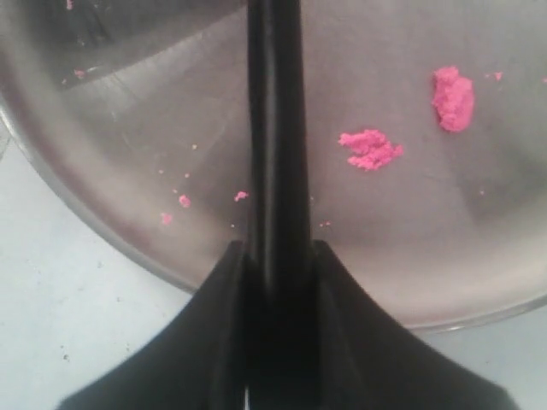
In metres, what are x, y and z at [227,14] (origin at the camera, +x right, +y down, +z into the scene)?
(-0.015, -0.057, 0.139)

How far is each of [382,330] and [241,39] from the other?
0.101 m

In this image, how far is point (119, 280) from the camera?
0.143 m

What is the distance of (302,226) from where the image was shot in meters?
0.109

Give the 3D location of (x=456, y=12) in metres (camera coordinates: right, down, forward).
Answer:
(0.060, -0.057, 0.140)

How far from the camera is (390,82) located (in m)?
0.141

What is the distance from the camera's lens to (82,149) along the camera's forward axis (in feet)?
0.439

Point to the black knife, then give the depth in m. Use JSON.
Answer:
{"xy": [275, 128], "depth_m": 0.115}

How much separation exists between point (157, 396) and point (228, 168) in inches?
3.47

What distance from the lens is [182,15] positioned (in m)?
0.139

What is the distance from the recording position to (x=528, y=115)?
14.0 centimetres

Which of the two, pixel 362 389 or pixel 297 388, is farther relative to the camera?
pixel 297 388

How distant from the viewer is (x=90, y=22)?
0.452ft

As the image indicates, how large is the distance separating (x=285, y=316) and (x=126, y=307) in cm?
6.6

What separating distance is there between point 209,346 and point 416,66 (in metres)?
0.111

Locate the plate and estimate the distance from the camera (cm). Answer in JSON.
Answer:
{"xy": [112, 171], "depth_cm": 13.5}

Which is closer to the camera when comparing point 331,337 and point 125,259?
point 331,337

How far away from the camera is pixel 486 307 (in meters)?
0.132

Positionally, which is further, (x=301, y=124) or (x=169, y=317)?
(x=169, y=317)
